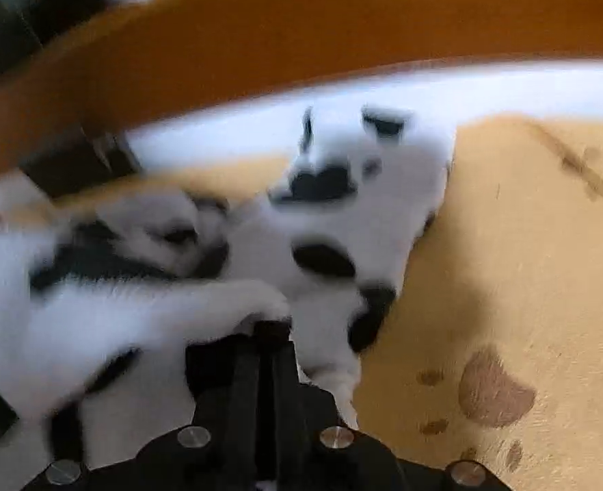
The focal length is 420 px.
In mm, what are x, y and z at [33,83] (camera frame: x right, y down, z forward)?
(-248, -152, 314)

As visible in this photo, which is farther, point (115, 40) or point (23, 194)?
point (23, 194)

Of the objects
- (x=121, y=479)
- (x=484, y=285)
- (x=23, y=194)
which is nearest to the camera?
(x=121, y=479)

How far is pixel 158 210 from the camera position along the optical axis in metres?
0.316

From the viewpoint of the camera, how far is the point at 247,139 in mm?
362

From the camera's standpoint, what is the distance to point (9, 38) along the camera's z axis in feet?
0.918

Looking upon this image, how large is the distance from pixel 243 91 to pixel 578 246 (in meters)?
0.270

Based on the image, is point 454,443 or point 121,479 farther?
point 454,443

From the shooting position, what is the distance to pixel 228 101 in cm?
33.2

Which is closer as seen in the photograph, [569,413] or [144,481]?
[144,481]

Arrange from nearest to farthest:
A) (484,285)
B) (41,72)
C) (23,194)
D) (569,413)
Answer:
(569,413) → (484,285) → (41,72) → (23,194)

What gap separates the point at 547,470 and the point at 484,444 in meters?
0.034

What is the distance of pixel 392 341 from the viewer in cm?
21.9

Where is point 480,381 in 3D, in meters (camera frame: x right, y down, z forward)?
(0.088, 0.066, 0.186)

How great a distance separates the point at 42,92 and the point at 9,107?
0.052 meters

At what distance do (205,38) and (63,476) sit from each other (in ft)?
1.001

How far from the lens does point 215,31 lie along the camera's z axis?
284 mm

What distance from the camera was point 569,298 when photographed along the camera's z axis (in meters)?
0.194

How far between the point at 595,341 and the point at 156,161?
0.384 meters

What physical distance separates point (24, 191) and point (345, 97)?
1.270ft

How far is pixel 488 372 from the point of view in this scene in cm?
18.7

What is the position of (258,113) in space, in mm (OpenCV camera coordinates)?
(-35, -111, 342)

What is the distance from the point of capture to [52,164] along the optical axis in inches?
14.99
